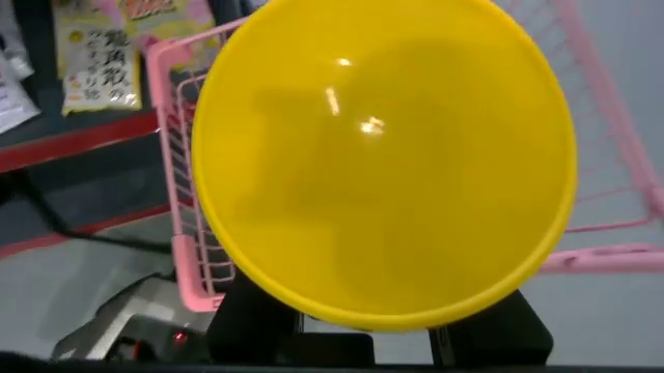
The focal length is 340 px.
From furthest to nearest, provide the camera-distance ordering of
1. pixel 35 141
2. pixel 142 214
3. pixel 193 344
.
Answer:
pixel 142 214, pixel 193 344, pixel 35 141

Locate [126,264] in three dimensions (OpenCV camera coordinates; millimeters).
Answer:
(-635, 234, 1059)

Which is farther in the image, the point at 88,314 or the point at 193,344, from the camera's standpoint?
the point at 88,314

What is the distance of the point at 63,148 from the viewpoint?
0.622 m

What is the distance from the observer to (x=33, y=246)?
1.002 metres

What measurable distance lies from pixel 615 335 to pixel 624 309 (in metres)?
0.082

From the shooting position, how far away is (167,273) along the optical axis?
1.061 meters

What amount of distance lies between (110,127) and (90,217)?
0.512 m

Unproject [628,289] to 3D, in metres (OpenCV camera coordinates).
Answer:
(0.887, 0.298, 1.024)

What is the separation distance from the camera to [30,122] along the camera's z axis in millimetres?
601

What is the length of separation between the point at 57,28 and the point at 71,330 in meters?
0.896

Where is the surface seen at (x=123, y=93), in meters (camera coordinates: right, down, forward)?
(-0.364, -0.169, 0.598)

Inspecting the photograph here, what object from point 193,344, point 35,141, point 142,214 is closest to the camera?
point 35,141

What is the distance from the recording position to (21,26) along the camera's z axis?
2.089 ft

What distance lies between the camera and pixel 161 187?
992 mm

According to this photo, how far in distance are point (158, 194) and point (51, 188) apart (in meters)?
0.317

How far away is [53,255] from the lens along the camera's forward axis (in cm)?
105.3

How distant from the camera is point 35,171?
1.002 m

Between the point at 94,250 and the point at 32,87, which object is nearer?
the point at 32,87

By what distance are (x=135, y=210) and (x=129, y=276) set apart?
0.229m

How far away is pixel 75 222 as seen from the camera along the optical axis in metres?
0.980

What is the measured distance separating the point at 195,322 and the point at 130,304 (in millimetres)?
163
